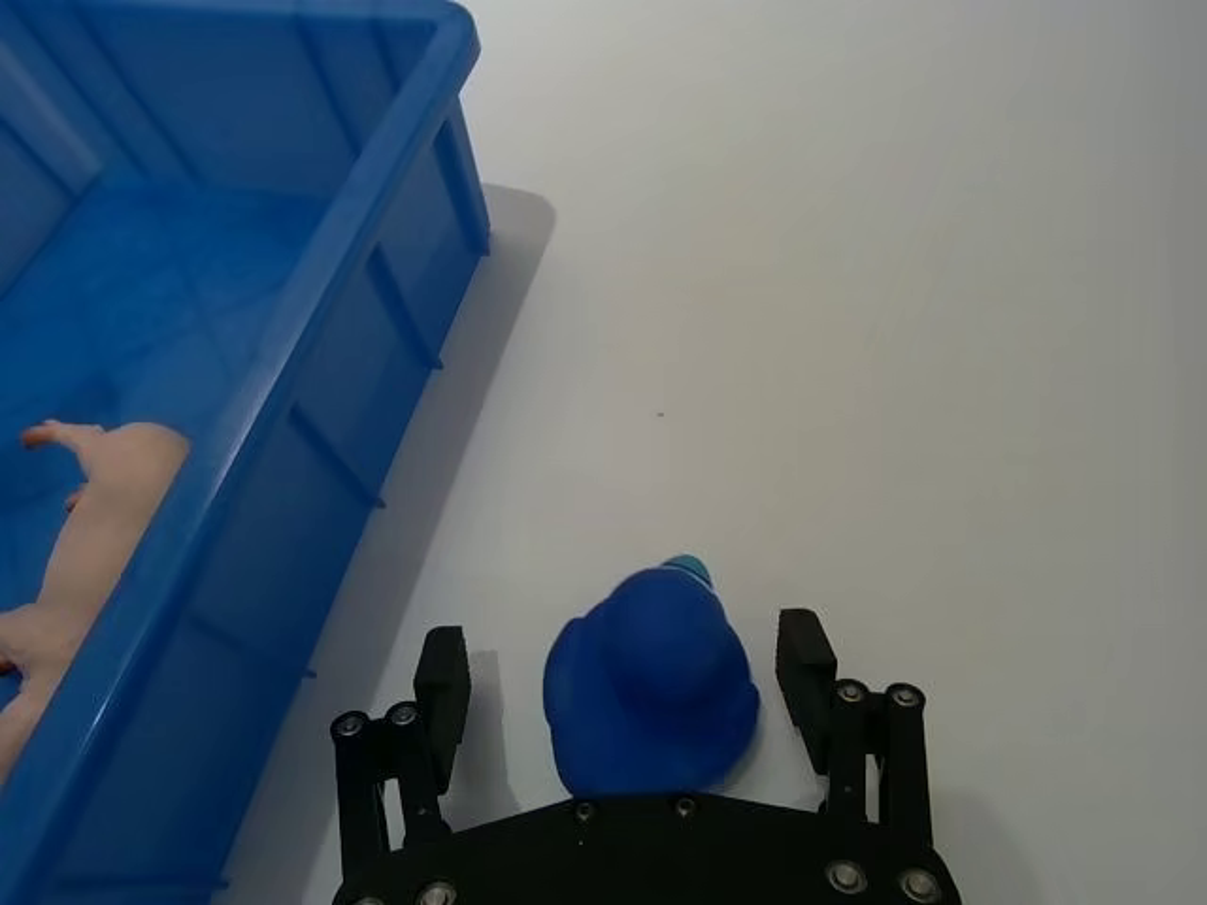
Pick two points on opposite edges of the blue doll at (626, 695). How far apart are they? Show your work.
Actual size ≈ 4.4 cm
Edge pixels: (547, 722), (745, 656)
Size in the image = sqrt((745 - 547)^2 + (722 - 656)^2) = 209 px
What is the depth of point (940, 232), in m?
0.25
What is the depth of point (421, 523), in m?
0.21
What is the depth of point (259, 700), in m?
0.17
